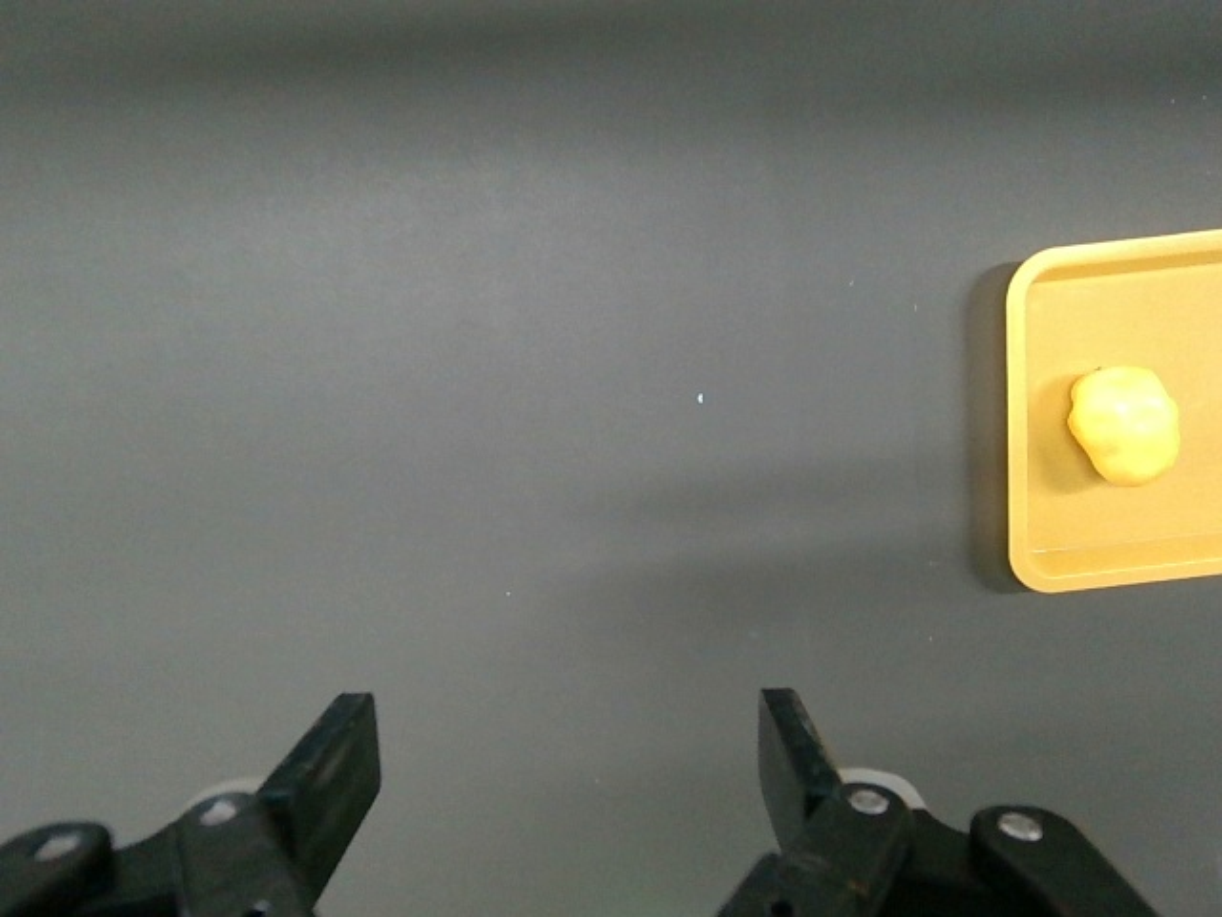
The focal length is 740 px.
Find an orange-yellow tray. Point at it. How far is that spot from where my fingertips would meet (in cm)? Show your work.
Where the fingertips would meet: pixel (570, 746), depth ≈ 16.4 cm
Orange-yellow tray: pixel (1138, 300), depth ≈ 56.8 cm
Ahead = object depth - fingertip depth = 56.8 - 16.4 = 40.4 cm
Right of the fingertips ≈ 41.5 cm
Down from the fingertips ≈ -19.1 cm
Distance = √(ahead² + right² + down²) = √(40.4² + 41.5² + (-19.1)²) = 61.0 cm
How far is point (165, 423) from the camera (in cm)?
57.0
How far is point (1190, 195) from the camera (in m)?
0.557
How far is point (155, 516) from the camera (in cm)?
58.1
